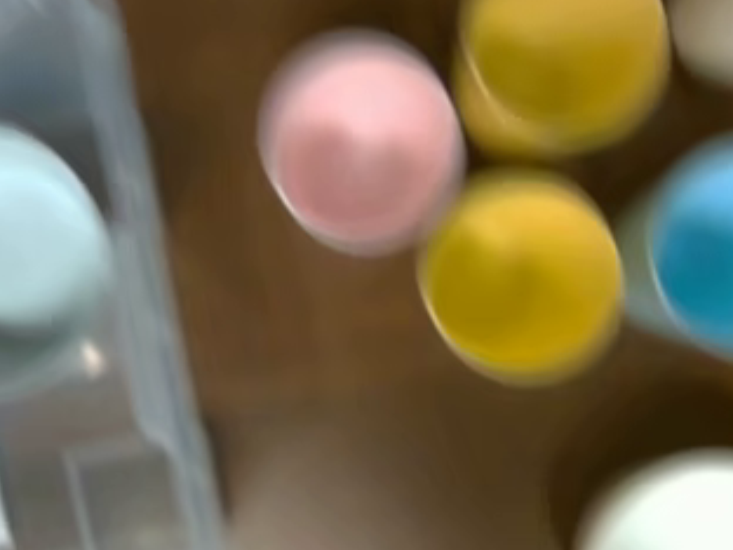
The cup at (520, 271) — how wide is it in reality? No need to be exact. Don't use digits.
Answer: Eight centimetres
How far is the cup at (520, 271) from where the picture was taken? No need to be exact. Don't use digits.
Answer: Thirty-three centimetres
